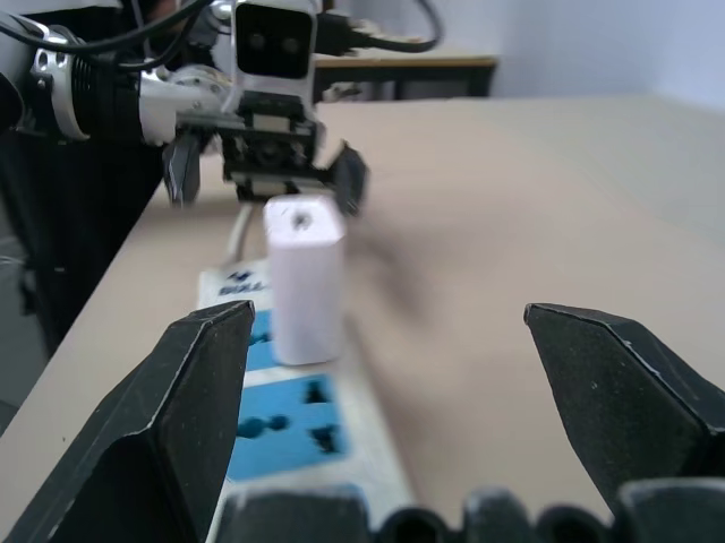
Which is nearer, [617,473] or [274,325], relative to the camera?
[617,473]

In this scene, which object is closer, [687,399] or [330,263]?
[687,399]

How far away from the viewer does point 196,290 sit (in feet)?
0.824

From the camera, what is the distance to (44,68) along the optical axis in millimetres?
285

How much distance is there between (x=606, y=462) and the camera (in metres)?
0.074

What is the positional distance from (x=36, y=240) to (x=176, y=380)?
87.0 cm

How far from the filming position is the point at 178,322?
0.077 m

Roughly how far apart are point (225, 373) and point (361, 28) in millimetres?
231

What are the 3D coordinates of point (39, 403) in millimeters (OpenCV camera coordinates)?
(-130, 54, 180)

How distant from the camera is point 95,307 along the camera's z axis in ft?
0.780

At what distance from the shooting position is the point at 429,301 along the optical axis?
24.9 cm

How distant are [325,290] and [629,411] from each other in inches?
4.07

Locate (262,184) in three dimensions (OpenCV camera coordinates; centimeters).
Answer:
(-5.6, -5.1, 26.2)

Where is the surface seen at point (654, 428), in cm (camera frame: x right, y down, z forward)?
(4.3, 2.3, 6.4)

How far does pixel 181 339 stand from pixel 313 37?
212mm

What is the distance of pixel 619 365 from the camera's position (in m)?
0.071

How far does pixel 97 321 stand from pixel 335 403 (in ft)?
0.476

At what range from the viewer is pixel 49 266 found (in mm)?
782

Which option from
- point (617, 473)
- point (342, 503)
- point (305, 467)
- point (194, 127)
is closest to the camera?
point (342, 503)

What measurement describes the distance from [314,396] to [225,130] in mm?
152

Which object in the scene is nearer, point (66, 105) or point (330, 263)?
point (330, 263)

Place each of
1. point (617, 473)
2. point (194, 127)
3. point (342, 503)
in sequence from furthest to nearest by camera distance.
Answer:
point (194, 127)
point (617, 473)
point (342, 503)

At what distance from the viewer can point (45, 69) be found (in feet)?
0.934
